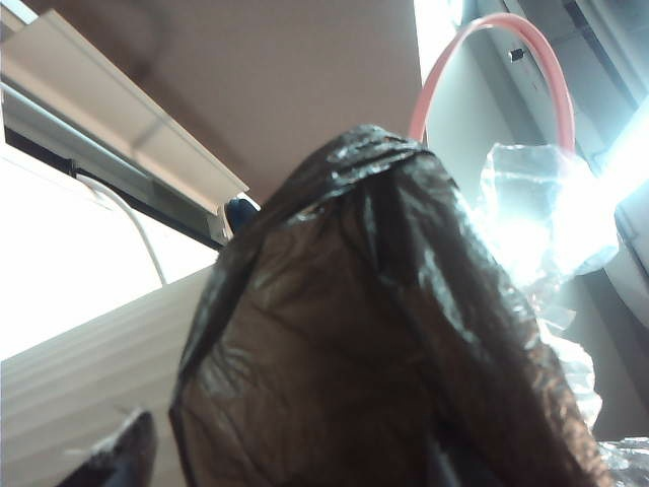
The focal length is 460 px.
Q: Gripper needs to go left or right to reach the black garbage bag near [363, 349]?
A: The answer is right.
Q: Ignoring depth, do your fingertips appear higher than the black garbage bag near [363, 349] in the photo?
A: No.
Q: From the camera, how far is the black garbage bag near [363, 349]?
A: Roughly 10.3 cm.
